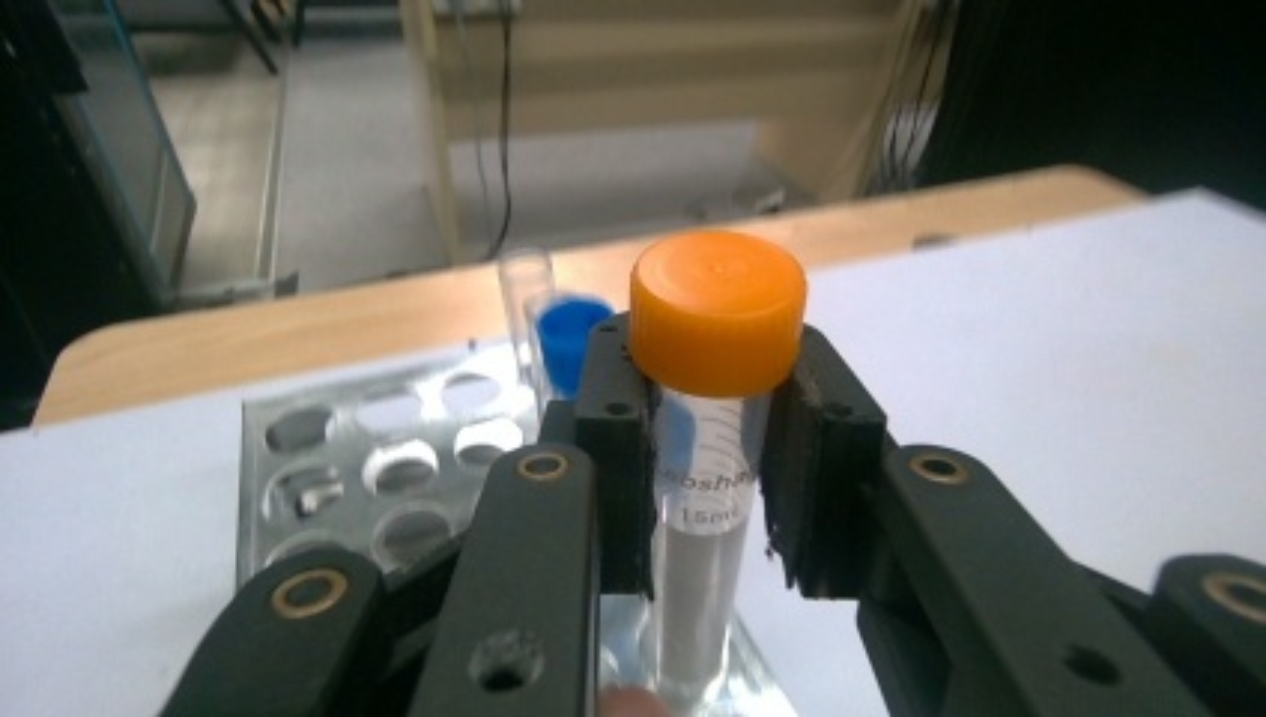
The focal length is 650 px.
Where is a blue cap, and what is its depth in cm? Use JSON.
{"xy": [565, 324], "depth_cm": 13.4}
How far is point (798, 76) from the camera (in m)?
1.630
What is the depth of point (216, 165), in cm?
205.8
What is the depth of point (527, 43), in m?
1.354
